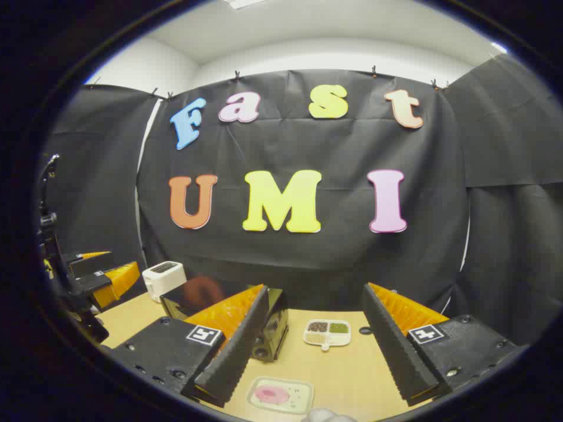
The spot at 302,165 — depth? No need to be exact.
The image puts the spot at 302,165 at a depth of 807 millimetres.

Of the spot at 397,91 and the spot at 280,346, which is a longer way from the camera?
As for the spot at 397,91 and the spot at 280,346, the farther away is the spot at 397,91.

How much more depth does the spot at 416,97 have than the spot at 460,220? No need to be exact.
The front-to-back separation from the spot at 460,220 back to the spot at 416,97 is 100 millimetres.

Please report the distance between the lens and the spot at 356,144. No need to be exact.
The distance from the camera to the spot at 356,144 is 746 millimetres.

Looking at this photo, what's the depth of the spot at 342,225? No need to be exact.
The estimated depth of the spot at 342,225 from the camera is 735 millimetres.

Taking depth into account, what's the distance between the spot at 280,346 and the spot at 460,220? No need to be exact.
The spot at 280,346 and the spot at 460,220 are 940 millimetres apart.

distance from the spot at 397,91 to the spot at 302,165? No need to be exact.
Taking depth into account, the spot at 397,91 and the spot at 302,165 are 774 millimetres apart.

